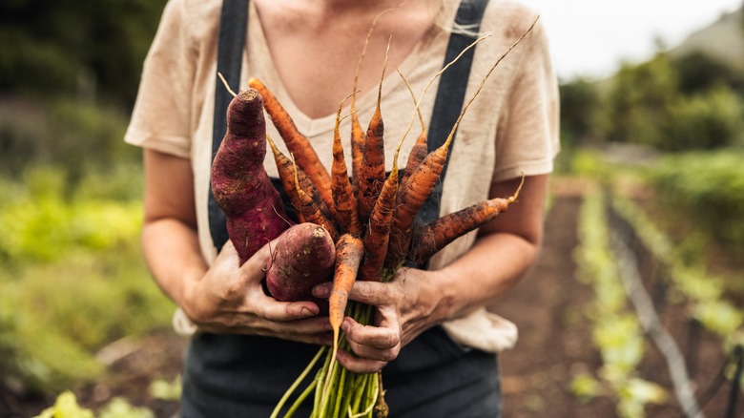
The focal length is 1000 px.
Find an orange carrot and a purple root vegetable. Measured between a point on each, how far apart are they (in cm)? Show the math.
Orange carrot: at (427, 177), depth ≈ 98.3 cm
Purple root vegetable: at (246, 178), depth ≈ 96.9 cm
Difference in the image plane ≈ 17.7 cm
Depth difference = 98.3 - 96.9 = 1.4 cm
Total distance = √(difference in the image plane² + depth difference²) = √(17.7² + 1.4²) = 17.8 cm
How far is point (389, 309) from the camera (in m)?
0.940
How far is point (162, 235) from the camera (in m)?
1.144
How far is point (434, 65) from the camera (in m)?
1.064
